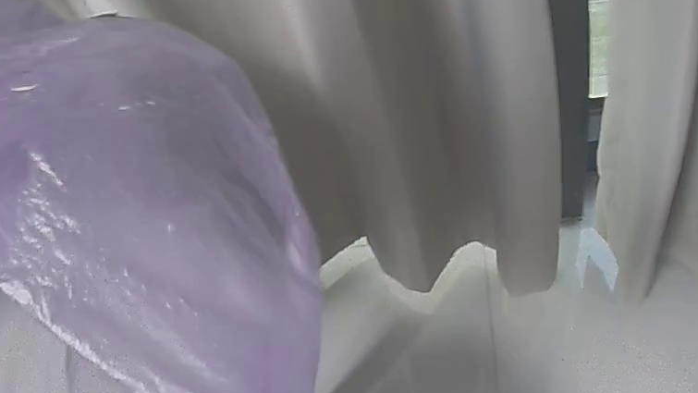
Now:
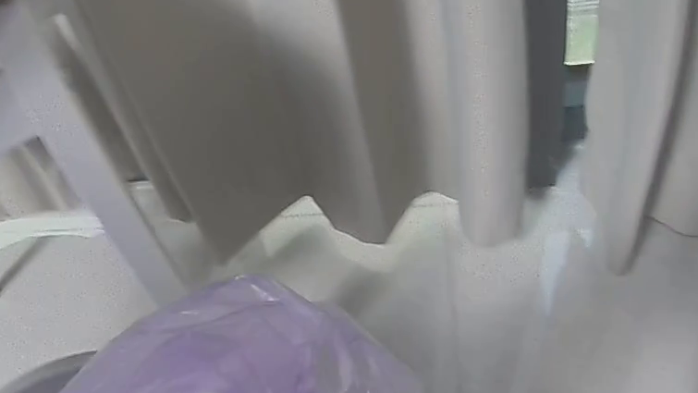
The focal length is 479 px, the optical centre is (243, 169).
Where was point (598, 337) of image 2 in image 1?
[618, 357]
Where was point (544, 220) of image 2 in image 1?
[572, 248]
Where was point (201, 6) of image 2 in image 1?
[263, 80]
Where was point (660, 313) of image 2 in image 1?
[673, 334]
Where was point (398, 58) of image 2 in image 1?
[441, 125]
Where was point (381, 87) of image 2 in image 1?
[426, 151]
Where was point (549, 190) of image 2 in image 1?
[576, 218]
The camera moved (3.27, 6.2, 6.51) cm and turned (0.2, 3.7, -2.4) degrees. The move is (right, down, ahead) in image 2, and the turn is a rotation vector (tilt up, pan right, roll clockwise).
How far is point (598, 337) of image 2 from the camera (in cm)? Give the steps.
Same point in image 1: (618, 357)
Lens distortion: too large to triangulate
Depth: about 37.9 cm
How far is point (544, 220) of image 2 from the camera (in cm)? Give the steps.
Same point in image 1: (572, 248)
Lens distortion: too large to triangulate
Depth: about 50.7 cm
